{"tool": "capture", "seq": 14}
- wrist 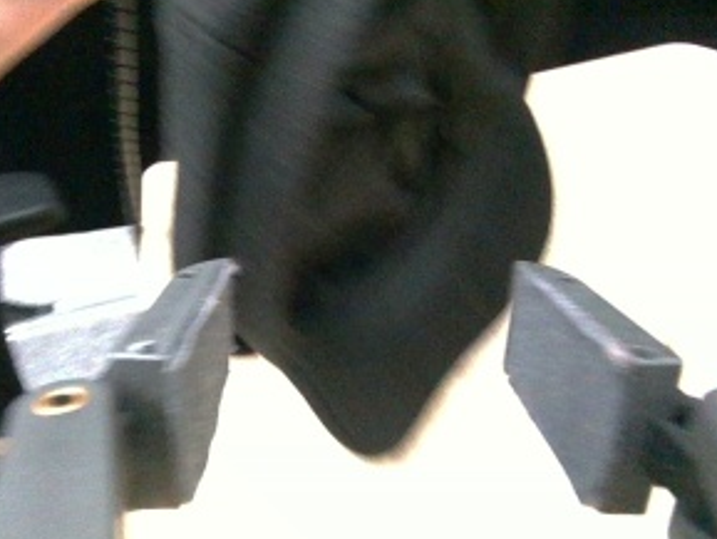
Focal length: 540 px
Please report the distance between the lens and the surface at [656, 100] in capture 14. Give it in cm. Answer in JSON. {"answer_cm": 51.2}
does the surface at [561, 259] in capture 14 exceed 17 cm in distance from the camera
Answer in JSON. {"answer": true}
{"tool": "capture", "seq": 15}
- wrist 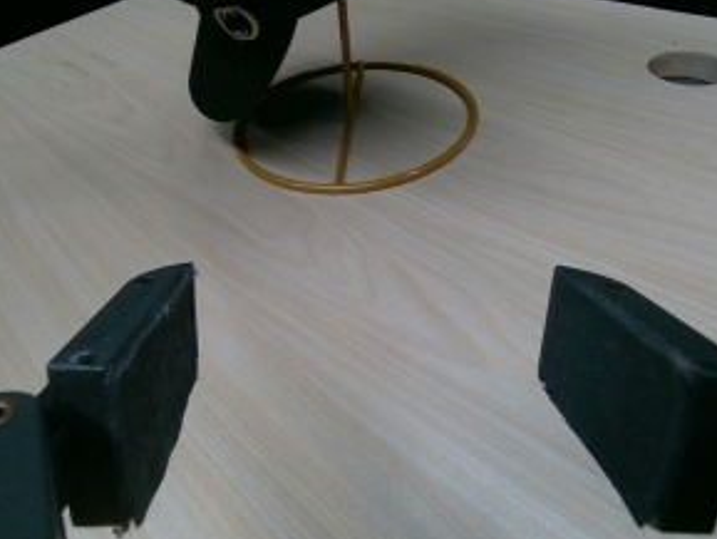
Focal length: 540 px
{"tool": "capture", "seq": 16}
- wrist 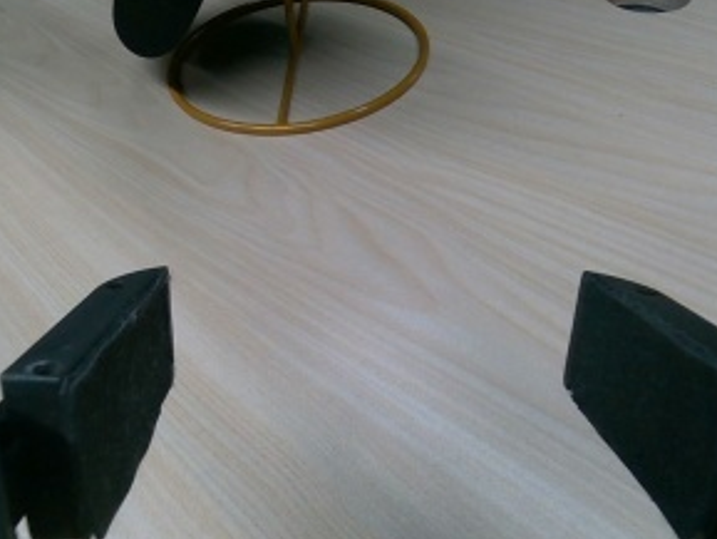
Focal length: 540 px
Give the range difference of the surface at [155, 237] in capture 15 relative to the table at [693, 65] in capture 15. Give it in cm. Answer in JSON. {"answer_cm": -8.2}
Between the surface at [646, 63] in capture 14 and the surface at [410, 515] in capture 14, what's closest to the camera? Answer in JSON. {"answer": "surface at [410, 515] in capture 14"}
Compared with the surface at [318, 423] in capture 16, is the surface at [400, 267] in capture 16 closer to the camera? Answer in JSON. {"answer": false}
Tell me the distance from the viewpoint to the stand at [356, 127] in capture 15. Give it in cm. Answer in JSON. {"answer_cm": 35.0}
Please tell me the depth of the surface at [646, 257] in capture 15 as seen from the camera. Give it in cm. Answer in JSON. {"answer_cm": 25.3}
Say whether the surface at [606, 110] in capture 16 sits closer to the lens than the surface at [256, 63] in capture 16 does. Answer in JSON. {"answer": true}
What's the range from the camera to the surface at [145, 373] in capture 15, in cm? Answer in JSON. {"answer_cm": 7.3}
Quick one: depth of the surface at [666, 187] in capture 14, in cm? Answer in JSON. {"answer_cm": 42.1}
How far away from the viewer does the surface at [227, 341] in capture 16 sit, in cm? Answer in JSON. {"answer_cm": 20.2}
